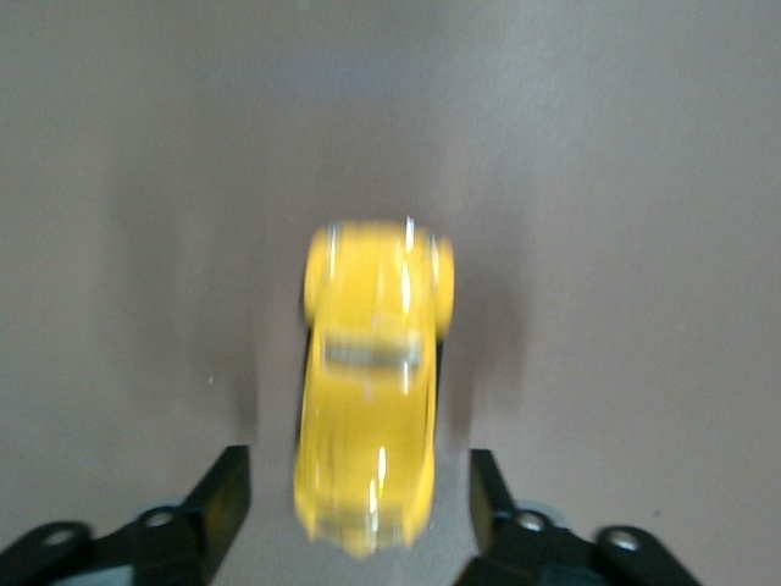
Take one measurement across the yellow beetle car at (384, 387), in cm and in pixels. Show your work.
Physical size ≈ 3.7 cm
Edge pixels: (305, 384), (435, 390)
Apparent size = √((435 − 305)² + (390 − 384)²) = 130 px
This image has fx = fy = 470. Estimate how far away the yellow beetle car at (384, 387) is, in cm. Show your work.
Depth = focal length × physical size / apparent size = 470 × 3.7 / 130 = 13.4 cm
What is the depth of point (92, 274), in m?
0.163
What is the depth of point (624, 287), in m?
0.163
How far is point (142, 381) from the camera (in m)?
0.165
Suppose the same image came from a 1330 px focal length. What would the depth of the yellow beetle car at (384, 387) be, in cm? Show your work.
Depth = focal length × physical size / apparent size = 1330 × 3.7 / 130 = 37.9 cm
